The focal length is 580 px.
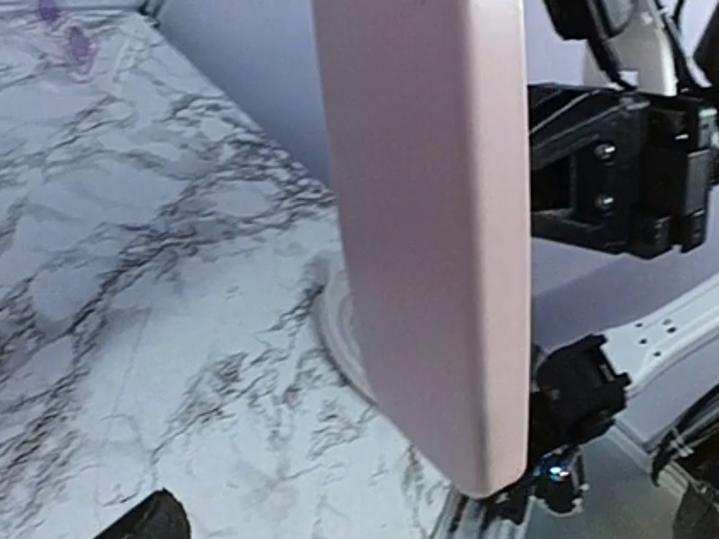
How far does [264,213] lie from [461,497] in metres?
0.350

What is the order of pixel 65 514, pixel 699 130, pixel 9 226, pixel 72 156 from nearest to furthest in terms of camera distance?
pixel 699 130 → pixel 65 514 → pixel 9 226 → pixel 72 156

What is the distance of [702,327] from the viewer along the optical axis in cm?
44.9

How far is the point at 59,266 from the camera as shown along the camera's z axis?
1.349 ft

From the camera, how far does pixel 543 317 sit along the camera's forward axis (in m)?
0.735

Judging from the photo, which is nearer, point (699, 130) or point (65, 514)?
point (699, 130)

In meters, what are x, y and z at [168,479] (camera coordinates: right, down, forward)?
(-0.127, 0.138, 0.353)

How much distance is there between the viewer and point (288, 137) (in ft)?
2.619

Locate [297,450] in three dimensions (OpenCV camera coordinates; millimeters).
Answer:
(-50, 140, 432)

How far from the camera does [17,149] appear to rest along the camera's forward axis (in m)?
0.456

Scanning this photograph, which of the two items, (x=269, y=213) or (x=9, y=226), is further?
(x=269, y=213)

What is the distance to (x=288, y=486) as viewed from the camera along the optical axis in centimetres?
40.5

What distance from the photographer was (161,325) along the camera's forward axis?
43.7 centimetres

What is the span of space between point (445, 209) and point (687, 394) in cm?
72.6

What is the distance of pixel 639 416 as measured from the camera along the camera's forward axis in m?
0.721

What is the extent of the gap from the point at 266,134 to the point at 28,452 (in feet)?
1.703

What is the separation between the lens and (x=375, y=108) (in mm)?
134

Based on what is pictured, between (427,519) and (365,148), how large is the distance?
0.392m

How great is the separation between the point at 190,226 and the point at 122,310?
0.438ft

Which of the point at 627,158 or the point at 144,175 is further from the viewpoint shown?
the point at 144,175

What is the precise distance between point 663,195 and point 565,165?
0.044 meters

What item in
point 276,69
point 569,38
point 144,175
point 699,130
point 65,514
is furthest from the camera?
point 276,69

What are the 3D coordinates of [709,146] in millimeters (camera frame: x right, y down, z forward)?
(141, -49, 200)
